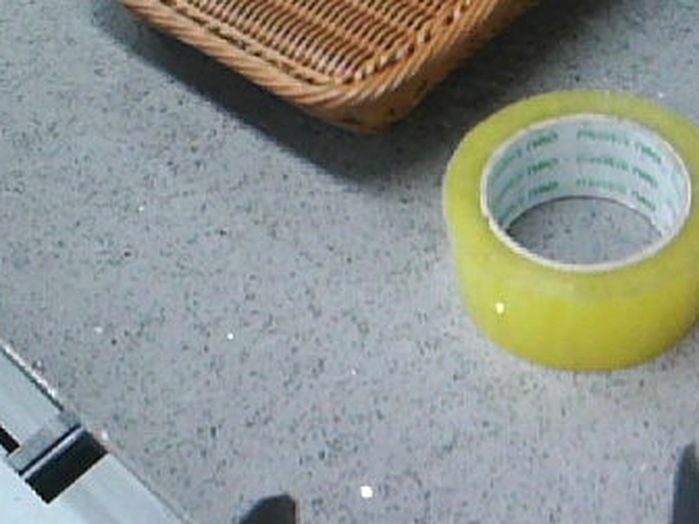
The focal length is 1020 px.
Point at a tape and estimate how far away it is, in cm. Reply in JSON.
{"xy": [612, 146], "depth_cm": 43.2}
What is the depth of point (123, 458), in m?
0.393
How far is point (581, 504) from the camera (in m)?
0.370
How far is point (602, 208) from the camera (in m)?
0.456
